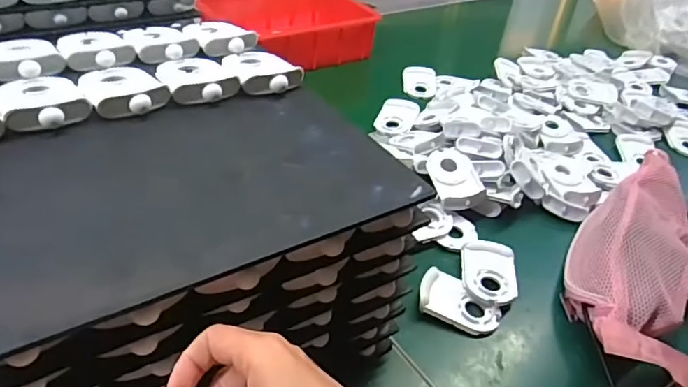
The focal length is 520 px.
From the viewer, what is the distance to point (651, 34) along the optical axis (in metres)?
1.116

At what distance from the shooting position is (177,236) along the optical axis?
1.021 feet

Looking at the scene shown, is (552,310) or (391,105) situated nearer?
(552,310)

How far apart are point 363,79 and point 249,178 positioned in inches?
25.41

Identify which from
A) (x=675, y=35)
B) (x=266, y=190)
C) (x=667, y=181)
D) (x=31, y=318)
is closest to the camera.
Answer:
(x=31, y=318)

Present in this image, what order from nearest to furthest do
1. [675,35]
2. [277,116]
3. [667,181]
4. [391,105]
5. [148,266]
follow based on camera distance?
[148,266]
[277,116]
[667,181]
[391,105]
[675,35]

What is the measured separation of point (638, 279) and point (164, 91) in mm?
479

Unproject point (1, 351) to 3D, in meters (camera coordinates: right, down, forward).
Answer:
(-0.161, 0.074, 0.243)

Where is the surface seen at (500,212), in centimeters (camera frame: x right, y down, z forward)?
(20.0, 2.5, 66.1)

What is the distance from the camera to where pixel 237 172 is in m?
0.373

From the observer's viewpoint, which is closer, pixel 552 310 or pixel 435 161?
pixel 552 310

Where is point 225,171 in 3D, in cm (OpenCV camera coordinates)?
(-8.5, -1.6, 37.4)

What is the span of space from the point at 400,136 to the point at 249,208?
1.532 ft

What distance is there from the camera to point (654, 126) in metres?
0.871

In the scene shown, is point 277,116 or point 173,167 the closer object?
point 173,167

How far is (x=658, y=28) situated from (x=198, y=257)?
3.832 feet

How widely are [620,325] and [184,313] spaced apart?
0.388 meters

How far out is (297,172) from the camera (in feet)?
1.239

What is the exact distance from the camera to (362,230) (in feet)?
1.210

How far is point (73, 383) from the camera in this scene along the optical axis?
28.7 cm

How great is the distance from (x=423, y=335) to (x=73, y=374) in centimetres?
32.8

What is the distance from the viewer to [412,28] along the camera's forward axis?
138.8 cm

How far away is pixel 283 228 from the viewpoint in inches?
12.89
